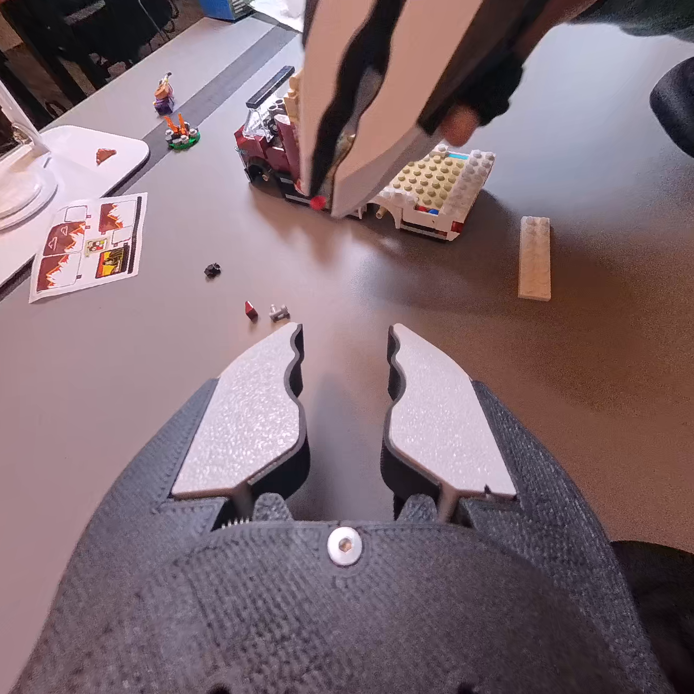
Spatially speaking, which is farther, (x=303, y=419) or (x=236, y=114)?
(x=236, y=114)

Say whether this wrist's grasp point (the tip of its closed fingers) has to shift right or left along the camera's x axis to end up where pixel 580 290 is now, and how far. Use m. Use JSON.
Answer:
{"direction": "right", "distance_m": 0.135}

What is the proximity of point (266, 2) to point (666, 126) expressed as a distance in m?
0.513

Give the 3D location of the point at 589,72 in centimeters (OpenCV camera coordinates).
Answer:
(21.7, -24.5, 26.0)

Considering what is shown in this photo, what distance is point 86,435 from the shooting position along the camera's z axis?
0.165 meters

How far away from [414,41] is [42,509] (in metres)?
0.268

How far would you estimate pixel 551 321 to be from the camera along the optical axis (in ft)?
0.531

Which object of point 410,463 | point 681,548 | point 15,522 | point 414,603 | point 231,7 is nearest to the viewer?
point 414,603

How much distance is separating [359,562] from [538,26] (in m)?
0.186

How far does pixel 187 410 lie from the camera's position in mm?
81

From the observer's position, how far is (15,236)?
0.813 feet

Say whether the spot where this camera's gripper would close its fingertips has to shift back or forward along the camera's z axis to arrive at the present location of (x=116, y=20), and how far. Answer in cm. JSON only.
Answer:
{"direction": "forward", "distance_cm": 128.0}

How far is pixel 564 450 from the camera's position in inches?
5.26

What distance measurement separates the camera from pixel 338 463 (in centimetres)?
14.3

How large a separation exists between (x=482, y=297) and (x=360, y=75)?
126mm

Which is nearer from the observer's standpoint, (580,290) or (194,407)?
(194,407)

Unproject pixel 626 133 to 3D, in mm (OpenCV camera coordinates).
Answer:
(212, -161, 220)

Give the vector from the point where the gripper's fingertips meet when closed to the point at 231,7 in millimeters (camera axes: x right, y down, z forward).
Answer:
(-159, -459, 257)

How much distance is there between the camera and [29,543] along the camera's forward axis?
0.143 m

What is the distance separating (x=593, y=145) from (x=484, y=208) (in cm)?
10.5

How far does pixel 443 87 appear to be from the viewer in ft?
0.343

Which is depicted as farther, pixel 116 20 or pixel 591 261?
pixel 116 20

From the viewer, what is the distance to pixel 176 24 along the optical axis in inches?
95.13

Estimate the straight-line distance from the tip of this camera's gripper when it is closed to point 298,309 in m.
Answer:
0.054

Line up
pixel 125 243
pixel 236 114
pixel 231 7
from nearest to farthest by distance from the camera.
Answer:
1. pixel 125 243
2. pixel 236 114
3. pixel 231 7

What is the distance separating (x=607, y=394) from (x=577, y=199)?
0.139 m

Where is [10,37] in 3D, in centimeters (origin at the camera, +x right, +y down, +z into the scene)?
(-257.2, -236.5, 222.4)
